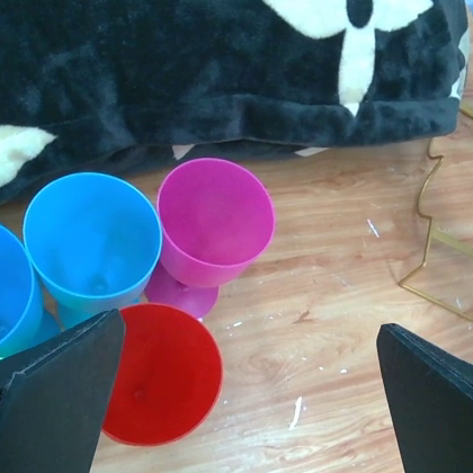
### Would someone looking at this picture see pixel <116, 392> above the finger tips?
no

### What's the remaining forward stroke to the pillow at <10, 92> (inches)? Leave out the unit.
7.6

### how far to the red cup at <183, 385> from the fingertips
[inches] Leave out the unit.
6.9

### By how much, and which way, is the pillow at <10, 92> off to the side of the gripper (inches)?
6.5 left

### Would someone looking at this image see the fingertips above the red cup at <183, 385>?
yes

